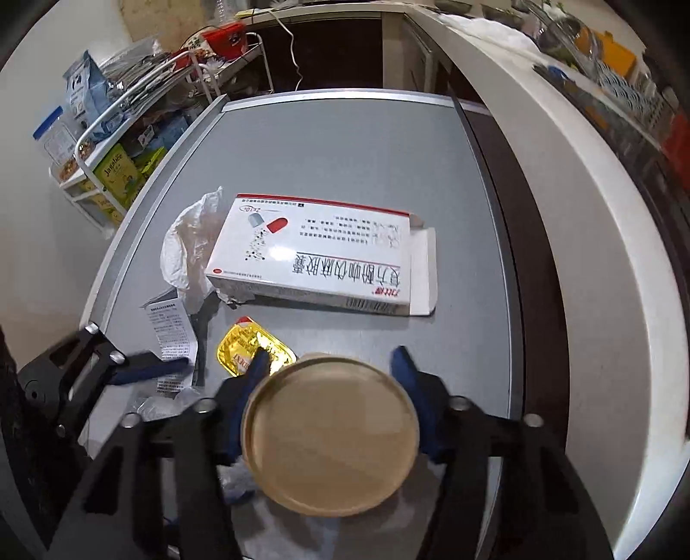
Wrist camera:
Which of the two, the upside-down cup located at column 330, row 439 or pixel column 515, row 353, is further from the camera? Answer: pixel column 515, row 353
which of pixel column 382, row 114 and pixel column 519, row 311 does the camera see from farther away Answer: pixel column 382, row 114
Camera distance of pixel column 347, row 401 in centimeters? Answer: 7.9
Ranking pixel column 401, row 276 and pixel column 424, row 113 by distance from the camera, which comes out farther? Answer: pixel column 424, row 113
